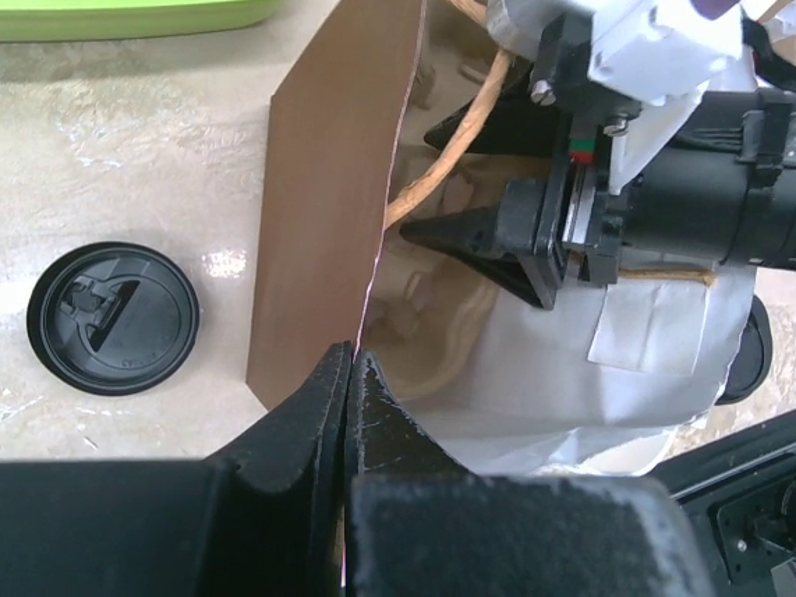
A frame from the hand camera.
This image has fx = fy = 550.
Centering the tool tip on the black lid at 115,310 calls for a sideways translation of sixteen centimetres left.
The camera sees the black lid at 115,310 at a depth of thirty-four centimetres.
